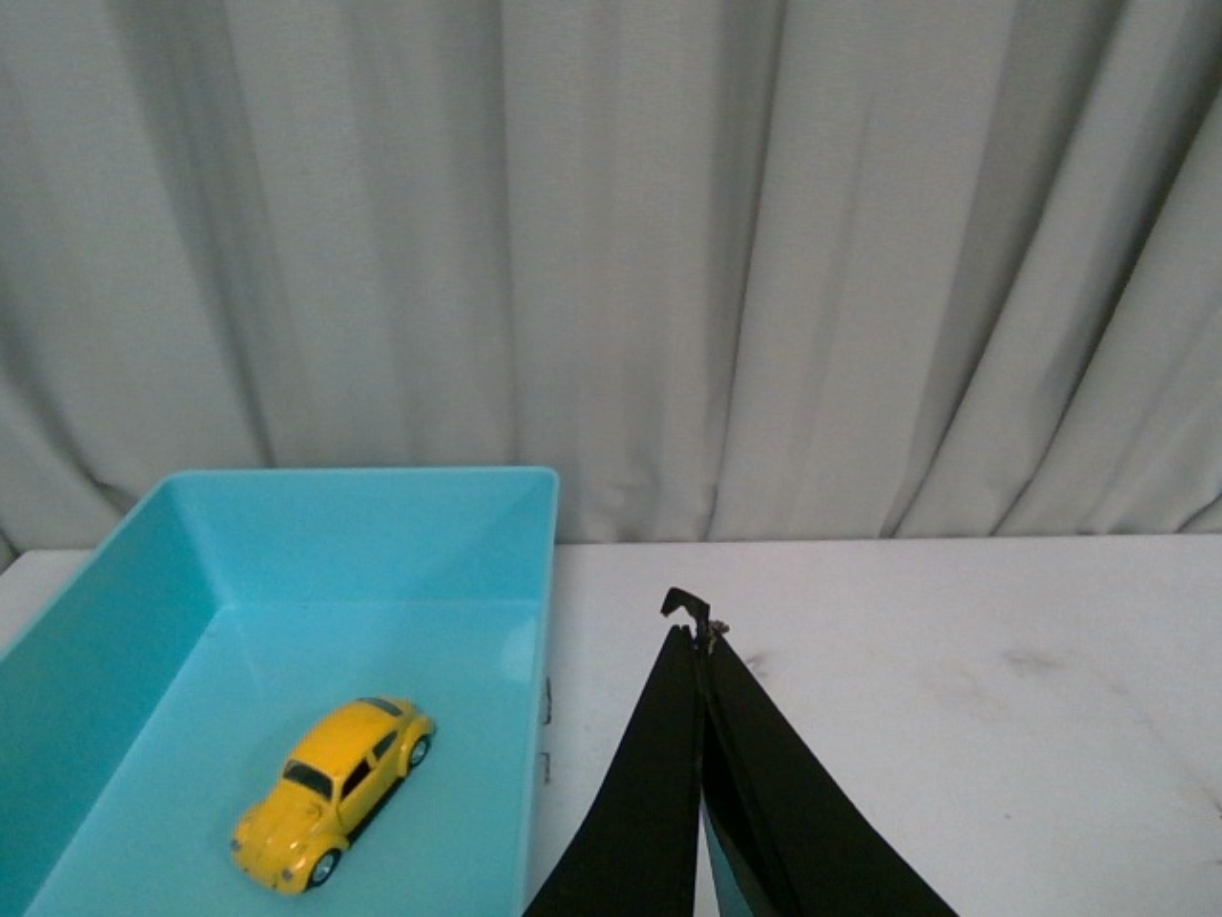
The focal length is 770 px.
<question>depth check: the toy near (x=291, y=841) vs the teal bin, which is farther</question>
<answer>the teal bin</answer>
<question>how far is it the toy near (x=291, y=841) to the teal bin near (x=256, y=600)
Answer in millimeters.</question>
<answer>about 214 millimeters</answer>
<question>To grasp the toy near (x=291, y=841), what opening width is needed (millimeters)?</question>
<answer>about 46 millimeters</answer>
